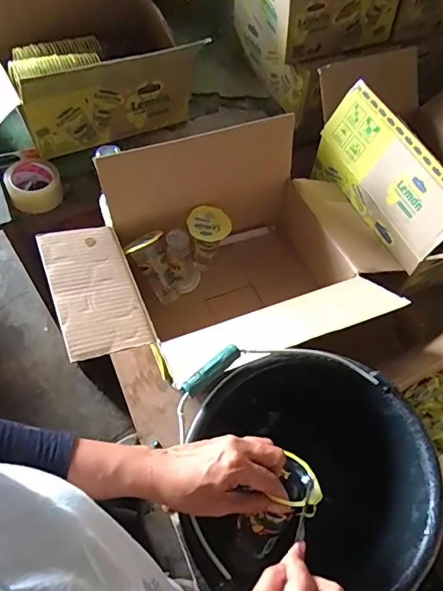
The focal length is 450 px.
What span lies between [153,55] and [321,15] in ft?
1.089

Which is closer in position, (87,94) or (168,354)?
(168,354)

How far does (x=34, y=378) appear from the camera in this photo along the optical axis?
1.417m

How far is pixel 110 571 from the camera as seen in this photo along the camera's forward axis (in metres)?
0.243

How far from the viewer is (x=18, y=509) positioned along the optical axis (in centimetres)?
22.5

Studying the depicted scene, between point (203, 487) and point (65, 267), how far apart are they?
0.408 metres

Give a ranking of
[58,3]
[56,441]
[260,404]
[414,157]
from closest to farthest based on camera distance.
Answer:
[56,441] < [260,404] < [414,157] < [58,3]

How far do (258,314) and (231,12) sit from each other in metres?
0.903

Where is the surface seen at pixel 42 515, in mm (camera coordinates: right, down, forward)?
(-92, 113, 230)

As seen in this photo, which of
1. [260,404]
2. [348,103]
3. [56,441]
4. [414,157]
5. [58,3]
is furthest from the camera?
[58,3]

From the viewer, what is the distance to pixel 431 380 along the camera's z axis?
2.188ft

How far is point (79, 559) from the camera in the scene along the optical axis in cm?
23.1

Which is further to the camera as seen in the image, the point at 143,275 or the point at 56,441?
the point at 143,275

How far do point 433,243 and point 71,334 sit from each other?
22.19 inches

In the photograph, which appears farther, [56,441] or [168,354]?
[168,354]

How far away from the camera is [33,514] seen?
0.748 feet

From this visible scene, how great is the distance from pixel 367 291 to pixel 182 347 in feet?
1.002

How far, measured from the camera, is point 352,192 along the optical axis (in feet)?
2.757

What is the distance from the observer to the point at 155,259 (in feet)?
2.483

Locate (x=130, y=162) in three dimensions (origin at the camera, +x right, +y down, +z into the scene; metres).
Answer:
(-0.139, -0.204, 0.687)

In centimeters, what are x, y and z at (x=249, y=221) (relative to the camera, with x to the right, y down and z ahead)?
(5.5, -14.3, 87.1)

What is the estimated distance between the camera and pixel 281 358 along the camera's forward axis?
529mm

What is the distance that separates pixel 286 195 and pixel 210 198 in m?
0.152
